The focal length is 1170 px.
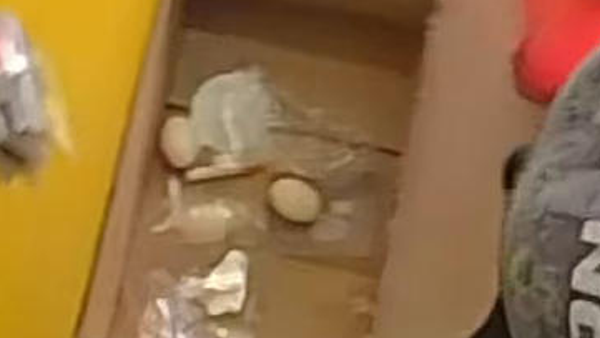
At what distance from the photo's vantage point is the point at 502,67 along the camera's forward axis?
1.49m

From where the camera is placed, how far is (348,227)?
4.703ft

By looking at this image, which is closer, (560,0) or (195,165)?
(560,0)

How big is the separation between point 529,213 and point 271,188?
911mm

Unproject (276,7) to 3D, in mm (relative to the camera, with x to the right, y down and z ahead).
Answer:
(-29, -199, 1445)

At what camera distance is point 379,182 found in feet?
4.72

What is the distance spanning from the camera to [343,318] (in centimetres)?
141.8

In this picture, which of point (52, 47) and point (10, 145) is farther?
point (52, 47)

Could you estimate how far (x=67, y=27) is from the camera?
1.35 meters

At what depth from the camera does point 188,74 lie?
1.47 m

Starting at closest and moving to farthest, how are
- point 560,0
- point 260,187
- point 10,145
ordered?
1. point 10,145
2. point 560,0
3. point 260,187

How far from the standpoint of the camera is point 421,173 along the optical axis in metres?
1.47

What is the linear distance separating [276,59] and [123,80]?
7.59 inches

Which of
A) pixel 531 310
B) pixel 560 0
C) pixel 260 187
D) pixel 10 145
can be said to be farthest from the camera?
pixel 260 187

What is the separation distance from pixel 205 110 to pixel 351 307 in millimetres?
300

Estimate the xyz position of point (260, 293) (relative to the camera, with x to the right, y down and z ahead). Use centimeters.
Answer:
(-4.8, 15.1, 141.7)

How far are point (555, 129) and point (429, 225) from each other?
0.97 metres

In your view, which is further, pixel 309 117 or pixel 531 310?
pixel 309 117

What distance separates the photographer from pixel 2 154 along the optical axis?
2.519ft

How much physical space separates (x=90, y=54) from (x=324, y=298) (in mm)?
408

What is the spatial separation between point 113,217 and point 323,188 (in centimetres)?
25.5

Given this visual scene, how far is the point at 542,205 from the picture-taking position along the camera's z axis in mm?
479

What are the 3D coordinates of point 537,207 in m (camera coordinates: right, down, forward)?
(0.097, 0.016, 0.482)
